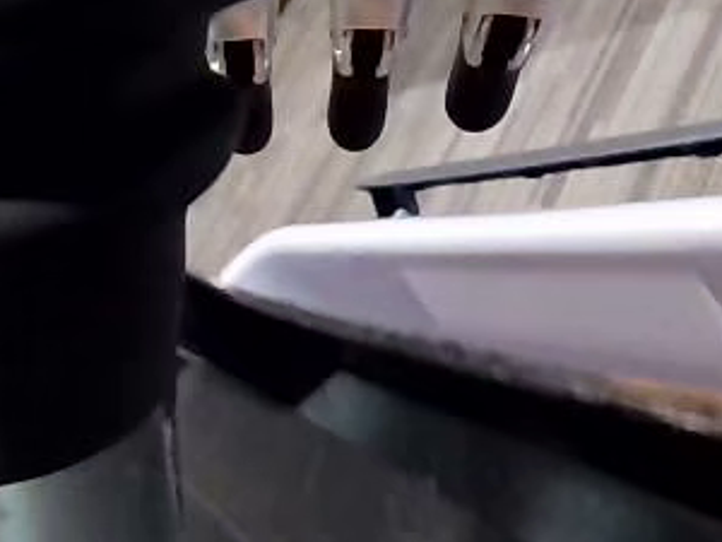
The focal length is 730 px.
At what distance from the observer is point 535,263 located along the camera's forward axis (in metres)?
0.239

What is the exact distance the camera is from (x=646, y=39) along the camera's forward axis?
1.072 m

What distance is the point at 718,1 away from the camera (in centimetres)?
101.6

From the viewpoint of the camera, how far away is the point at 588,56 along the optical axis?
1.134 metres

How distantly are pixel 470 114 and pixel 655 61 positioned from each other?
97.1 cm

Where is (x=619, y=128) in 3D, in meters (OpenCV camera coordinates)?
(0.331, -0.184, 1.003)

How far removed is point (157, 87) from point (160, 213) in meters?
0.010

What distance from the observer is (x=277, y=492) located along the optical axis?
7.27 inches

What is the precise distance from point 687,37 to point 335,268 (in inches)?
33.80

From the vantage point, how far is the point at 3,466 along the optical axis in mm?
58

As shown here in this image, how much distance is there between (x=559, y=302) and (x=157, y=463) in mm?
192

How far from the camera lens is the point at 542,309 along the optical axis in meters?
0.249

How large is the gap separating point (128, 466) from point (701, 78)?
1.029m

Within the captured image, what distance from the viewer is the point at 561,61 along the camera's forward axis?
3.856 feet

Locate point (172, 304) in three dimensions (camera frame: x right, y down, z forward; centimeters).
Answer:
(-1.6, 0.3, 6.2)

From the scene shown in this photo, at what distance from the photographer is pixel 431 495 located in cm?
15.9

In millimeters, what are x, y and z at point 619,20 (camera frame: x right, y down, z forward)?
(374, -367, 1138)
